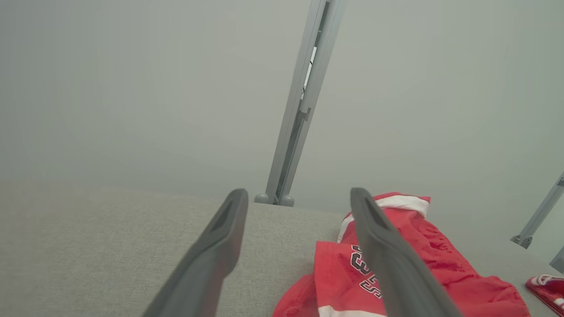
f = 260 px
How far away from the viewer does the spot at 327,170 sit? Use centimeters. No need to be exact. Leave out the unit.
75
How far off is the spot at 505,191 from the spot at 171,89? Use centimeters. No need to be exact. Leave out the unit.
110
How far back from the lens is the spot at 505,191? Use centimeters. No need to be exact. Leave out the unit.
85
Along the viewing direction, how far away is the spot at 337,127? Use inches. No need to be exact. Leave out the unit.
28
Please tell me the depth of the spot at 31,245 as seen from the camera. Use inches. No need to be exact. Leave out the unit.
10
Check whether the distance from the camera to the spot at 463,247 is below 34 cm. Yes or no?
no
